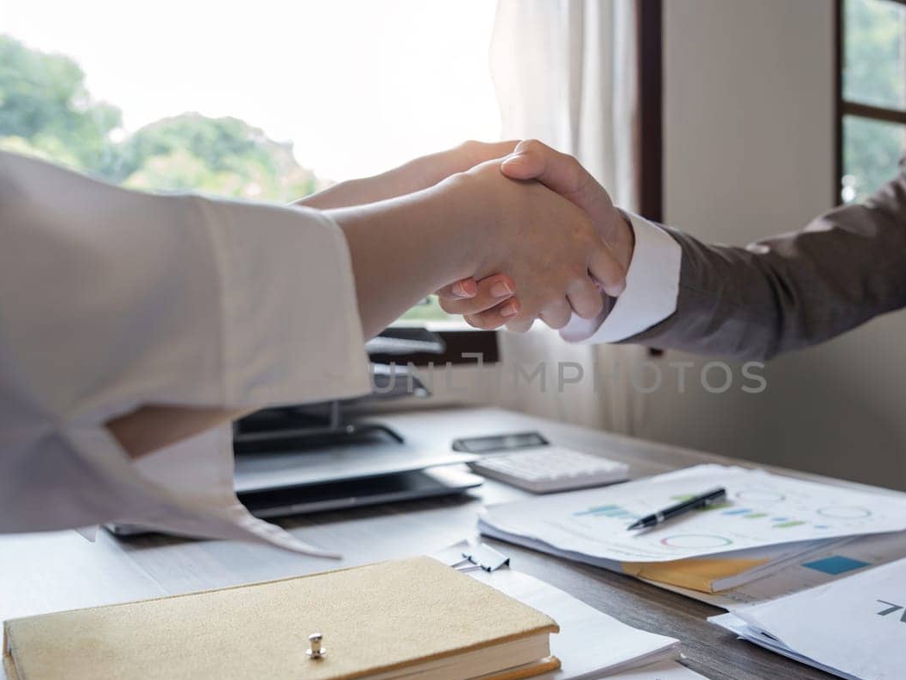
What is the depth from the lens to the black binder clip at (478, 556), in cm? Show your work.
Opposite edges: (447, 552), (510, 560)
Actual size across the line of sight ≈ 5.0 cm
Apparent size = √((510 − 447)² + (560 − 552)²) = 64 px
Focal length ≈ 940 px
Depth = focal length × actual size ÷ apparent size = 940 × 5.0 ÷ 64 = 73.4 cm
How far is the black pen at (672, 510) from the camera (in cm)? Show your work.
Opposite edges: (626, 529), (726, 491)
Actual size across the line of sight ≈ 10.1 cm
Apparent size = √((726 − 626)² + (529 − 491)²) = 107 px
Depth = focal length × actual size ÷ apparent size = 940 × 10.1 ÷ 107 = 88.7 cm
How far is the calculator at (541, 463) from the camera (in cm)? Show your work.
Opposite edges: (454, 442), (629, 476)
Actual size across the line of sight ≈ 21.1 cm
Apparent size = √((629 − 454)² + (476 − 442)²) = 178 px
Depth = focal length × actual size ÷ apparent size = 940 × 21.1 ÷ 178 = 111.4 cm
